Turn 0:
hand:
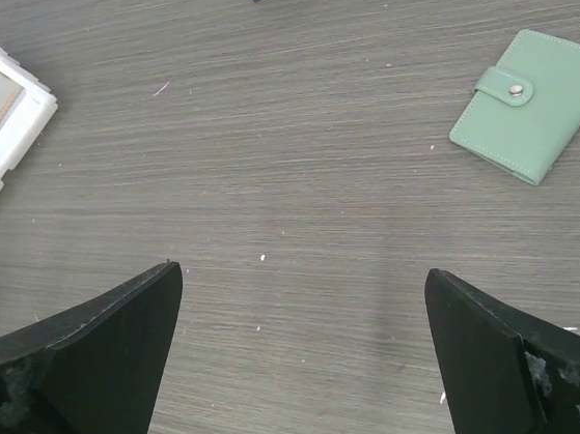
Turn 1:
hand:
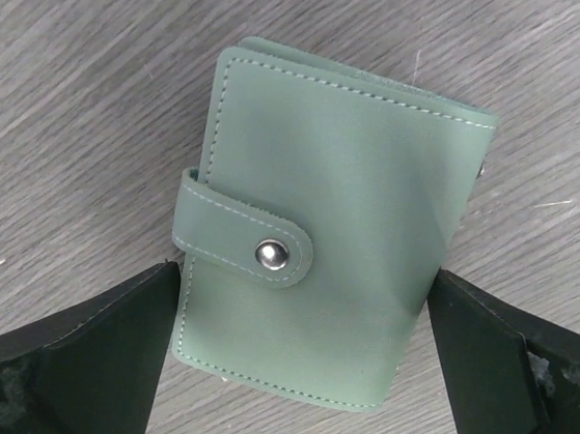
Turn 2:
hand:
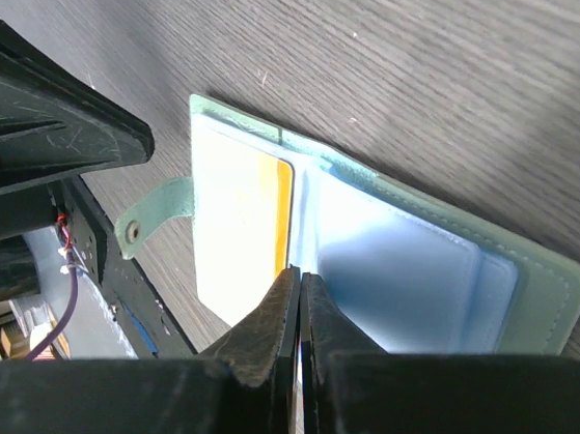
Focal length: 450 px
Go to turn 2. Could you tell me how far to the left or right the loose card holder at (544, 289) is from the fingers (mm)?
right by 58
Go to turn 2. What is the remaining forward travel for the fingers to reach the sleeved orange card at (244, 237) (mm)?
34
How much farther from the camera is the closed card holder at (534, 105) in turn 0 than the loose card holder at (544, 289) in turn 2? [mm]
227
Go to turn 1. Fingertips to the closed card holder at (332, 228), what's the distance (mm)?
28
